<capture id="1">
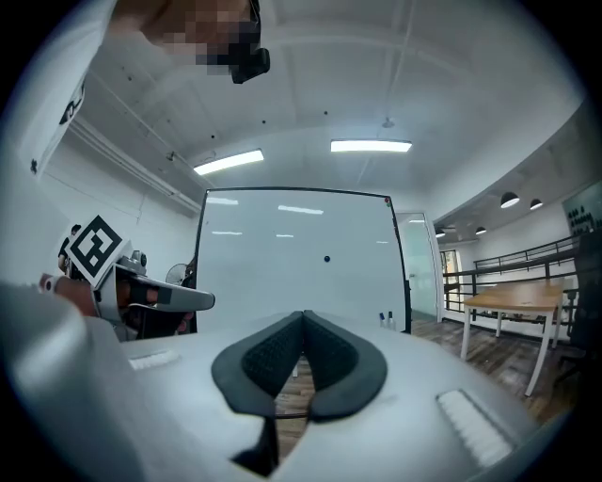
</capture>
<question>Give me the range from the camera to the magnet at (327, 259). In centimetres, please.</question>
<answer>69 cm</answer>
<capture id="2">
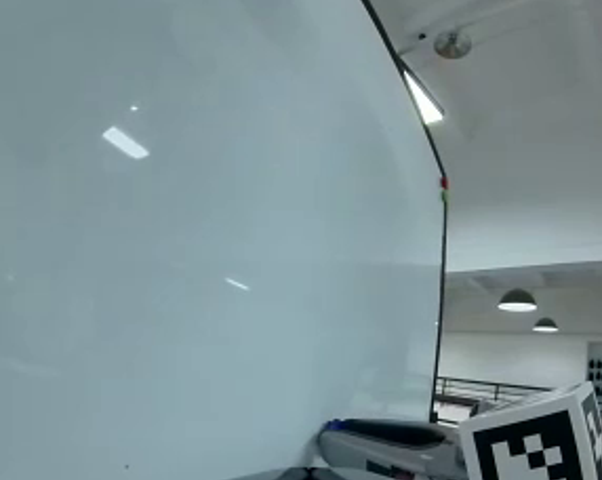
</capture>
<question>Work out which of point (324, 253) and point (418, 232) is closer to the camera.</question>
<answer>point (324, 253)</answer>
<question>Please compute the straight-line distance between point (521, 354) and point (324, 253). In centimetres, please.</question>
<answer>756 cm</answer>
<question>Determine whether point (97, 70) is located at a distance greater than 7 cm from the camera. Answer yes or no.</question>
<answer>yes</answer>
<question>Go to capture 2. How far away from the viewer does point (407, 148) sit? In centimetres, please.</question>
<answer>47 cm</answer>
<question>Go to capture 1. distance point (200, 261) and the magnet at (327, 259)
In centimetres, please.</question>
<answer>63 cm</answer>
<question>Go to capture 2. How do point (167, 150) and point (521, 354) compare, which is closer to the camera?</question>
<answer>point (167, 150)</answer>
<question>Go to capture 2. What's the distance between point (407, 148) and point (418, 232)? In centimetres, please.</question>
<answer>13 cm</answer>
